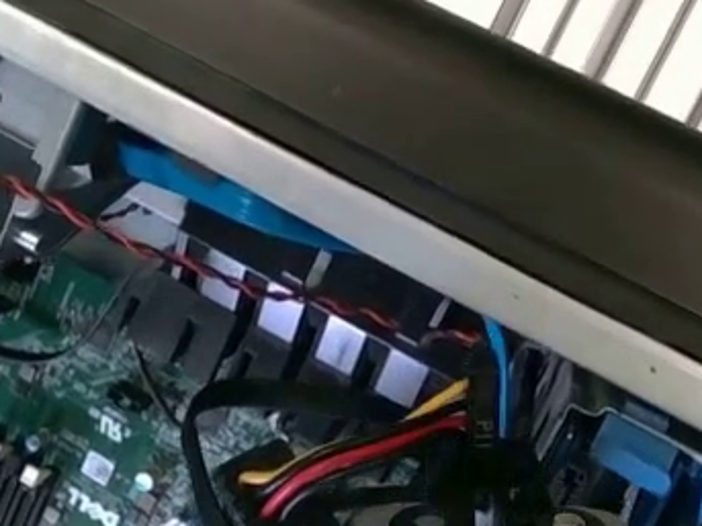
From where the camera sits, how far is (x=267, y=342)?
25.1cm

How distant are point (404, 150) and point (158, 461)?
0.806ft

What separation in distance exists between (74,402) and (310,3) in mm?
259

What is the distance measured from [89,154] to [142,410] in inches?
6.63

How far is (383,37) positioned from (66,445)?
278mm

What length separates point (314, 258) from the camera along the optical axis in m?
0.226

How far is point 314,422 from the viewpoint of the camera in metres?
0.252

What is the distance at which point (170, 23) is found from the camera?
0.164 metres

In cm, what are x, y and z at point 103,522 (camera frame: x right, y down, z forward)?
(-10.8, 11.4, 36.5)

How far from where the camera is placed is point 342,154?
0.157 meters

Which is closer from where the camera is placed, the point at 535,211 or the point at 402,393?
the point at 535,211

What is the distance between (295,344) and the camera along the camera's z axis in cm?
24.8

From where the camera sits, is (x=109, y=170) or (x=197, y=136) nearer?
(x=197, y=136)

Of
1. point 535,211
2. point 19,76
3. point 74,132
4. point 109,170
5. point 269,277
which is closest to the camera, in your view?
point 535,211

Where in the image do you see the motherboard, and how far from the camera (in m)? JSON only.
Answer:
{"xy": [15, 416], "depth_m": 0.372}

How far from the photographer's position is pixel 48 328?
14.29 inches

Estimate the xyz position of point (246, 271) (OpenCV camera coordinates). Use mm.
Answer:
(-31, 2, 245)

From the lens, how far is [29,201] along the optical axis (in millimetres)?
188
